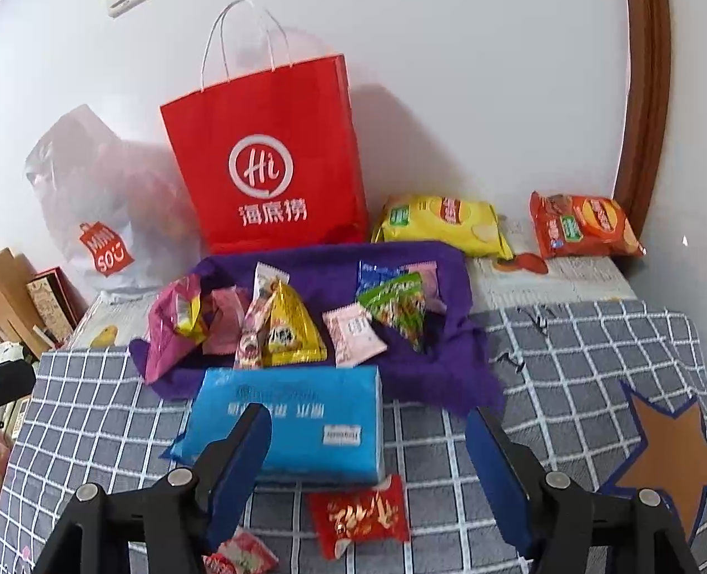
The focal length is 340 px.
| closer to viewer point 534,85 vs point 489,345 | Point 489,345. |
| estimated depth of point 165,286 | 48 cm. |
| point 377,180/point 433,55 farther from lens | Point 377,180. |
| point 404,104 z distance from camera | 45 cm. |
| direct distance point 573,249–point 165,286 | 62 cm. |
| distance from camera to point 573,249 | 43 cm. |
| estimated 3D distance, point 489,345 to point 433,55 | 40 cm. |
